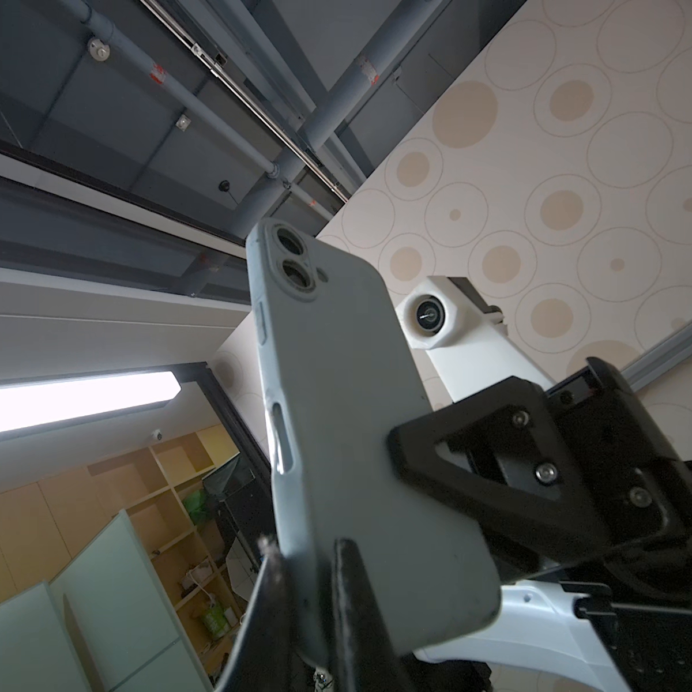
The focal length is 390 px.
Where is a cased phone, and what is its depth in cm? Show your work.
Position in the image: (341, 378)
Opposite edges: (328, 245), (406, 653)
Apparent span = sqrt((406 - 328)**2 + (653 - 245)**2) = 415 px
Actual span ~ 14.2 cm
Depth = focal length * actual span / apparent span = 390 * 14.2 / 415 = 13.3 cm
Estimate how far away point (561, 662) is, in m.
0.240
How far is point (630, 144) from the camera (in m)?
0.573
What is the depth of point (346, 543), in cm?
9.0
